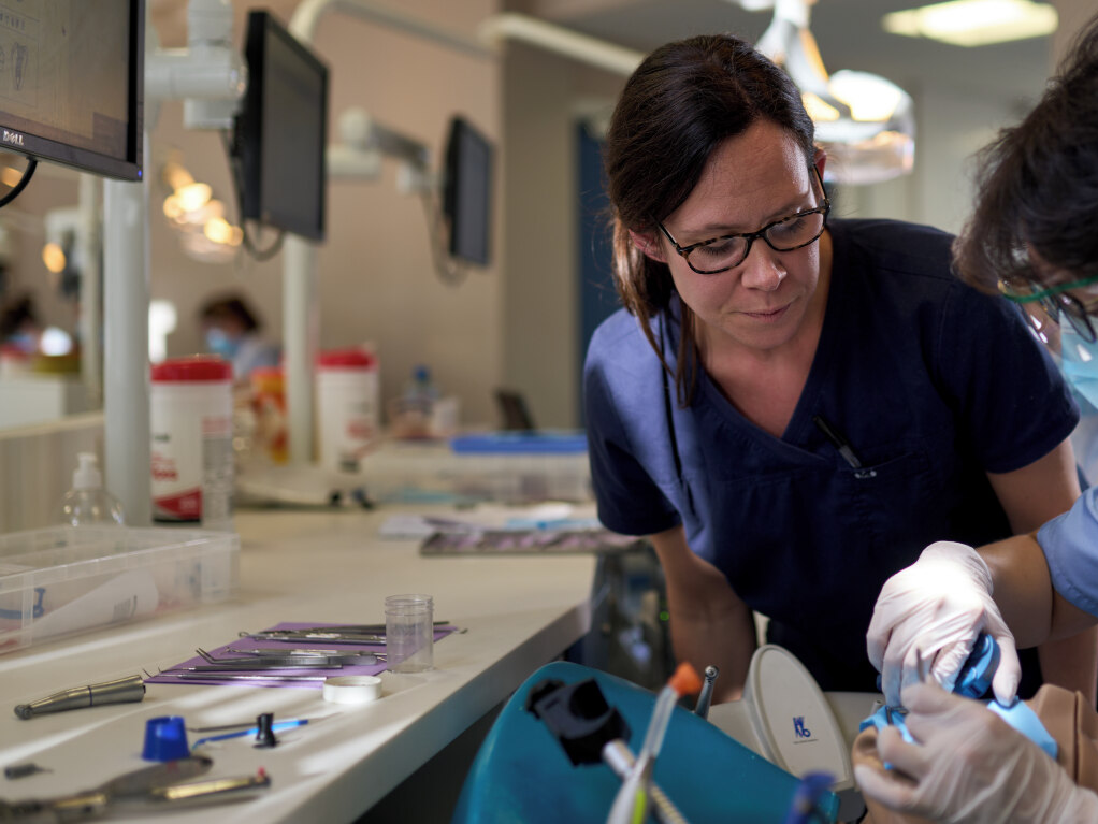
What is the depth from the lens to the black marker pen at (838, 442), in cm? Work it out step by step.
Edges: (817, 415), (860, 469)
Physical size parallel to the image plane ≈ 8.5 cm
Apparent size = √((860 − 817)² + (469 − 415)²) = 69 px
Focal length ≈ 1190 px
Depth = focal length × physical size ÷ apparent size = 1190 × 8.5 ÷ 69 = 146.6 cm
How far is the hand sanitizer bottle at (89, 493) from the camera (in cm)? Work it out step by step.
Edges: (92, 453), (92, 524)
Physical size parallel to the image plane ≈ 10.3 cm
Apparent size = 524 − 453 = 71 px
Depth = focal length × physical size ÷ apparent size = 1190 × 10.3 ÷ 71 = 172.6 cm
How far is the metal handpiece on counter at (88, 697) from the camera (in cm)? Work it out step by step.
Edges: (14, 713), (145, 686)
Physical size parallel to the image plane ≈ 12.2 cm
Apparent size = √((145 − 14)² + (713 − 686)²) = 134 px
Depth = focal length × physical size ÷ apparent size = 1190 × 12.2 ÷ 134 = 108.3 cm
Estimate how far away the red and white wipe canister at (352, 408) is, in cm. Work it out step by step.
Edges: (349, 347), (349, 470)
Physical size parallel to the image plane ≈ 32.5 cm
Apparent size = 470 − 347 = 123 px
Depth = focal length × physical size ÷ apparent size = 1190 × 32.5 ÷ 123 = 314.4 cm
